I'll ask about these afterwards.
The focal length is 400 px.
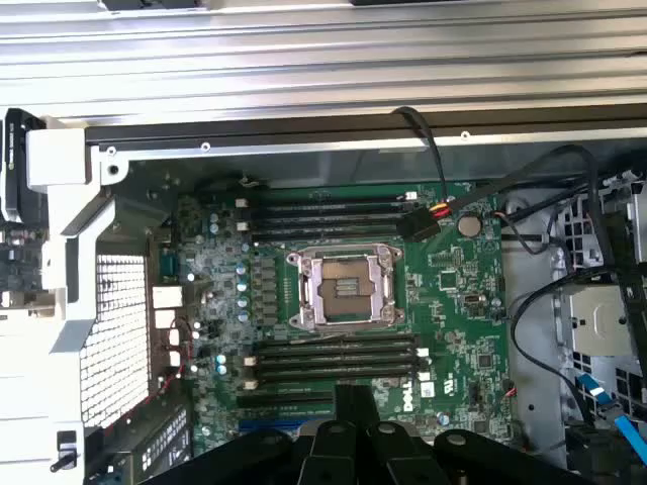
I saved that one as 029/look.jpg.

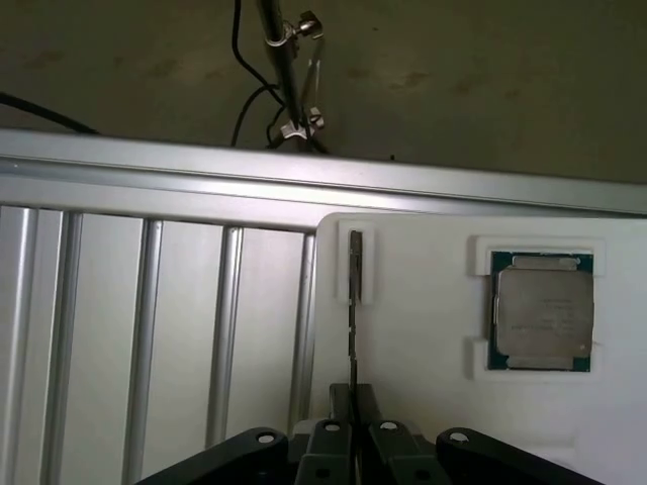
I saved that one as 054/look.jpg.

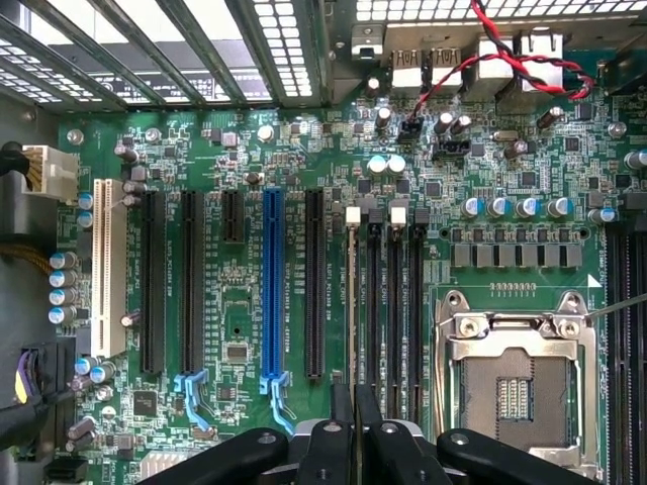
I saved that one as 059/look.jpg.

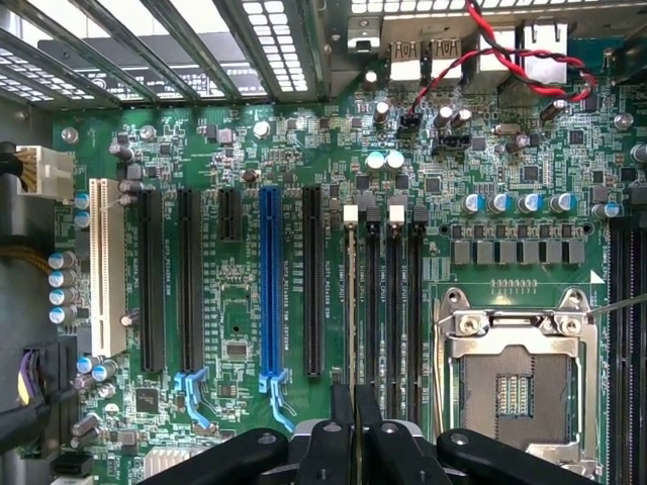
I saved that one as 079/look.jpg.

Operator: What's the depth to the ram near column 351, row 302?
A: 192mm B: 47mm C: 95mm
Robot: A
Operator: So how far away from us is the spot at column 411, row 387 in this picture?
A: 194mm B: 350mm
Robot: A
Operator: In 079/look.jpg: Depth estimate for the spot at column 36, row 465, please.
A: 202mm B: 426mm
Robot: A
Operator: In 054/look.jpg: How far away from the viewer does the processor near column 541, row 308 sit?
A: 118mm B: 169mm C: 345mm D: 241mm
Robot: B
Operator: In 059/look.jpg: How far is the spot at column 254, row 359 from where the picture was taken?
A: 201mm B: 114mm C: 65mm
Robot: A
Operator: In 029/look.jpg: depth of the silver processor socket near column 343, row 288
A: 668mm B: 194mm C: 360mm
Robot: C
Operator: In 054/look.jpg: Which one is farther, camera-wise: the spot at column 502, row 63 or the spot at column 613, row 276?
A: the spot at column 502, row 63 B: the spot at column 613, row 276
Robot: A
